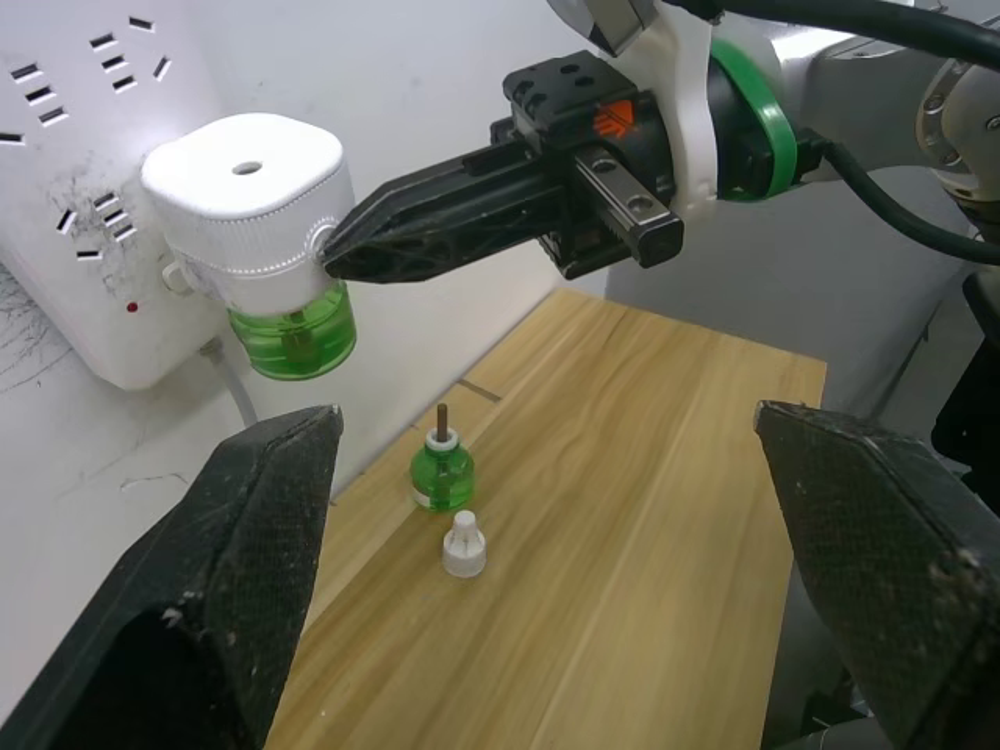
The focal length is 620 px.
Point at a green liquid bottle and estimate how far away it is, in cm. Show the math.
Pixel: (296, 336)
Endpoints: (245, 349), (353, 322)
Size in the image = √((353 - 245)² + (349 - 322)²) = 111 px
Actual size ≈ 3.9 cm
Depth = focal length × actual size / size in the image = 620 × 3.9 / 111 = 21.8 cm
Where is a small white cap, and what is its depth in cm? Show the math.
Pixel: (461, 544)
Endpoints: (442, 543), (486, 543)
Size in the image = 486 - 442 = 44 px
Actual size ≈ 2.7 cm
Depth = focal length × actual size / size in the image = 620 × 2.7 / 44 = 38.0 cm
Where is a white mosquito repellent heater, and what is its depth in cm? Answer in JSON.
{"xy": [250, 196], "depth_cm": 17.9}
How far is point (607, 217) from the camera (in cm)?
17.3
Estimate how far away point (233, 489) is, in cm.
6.9
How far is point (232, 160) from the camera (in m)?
0.194
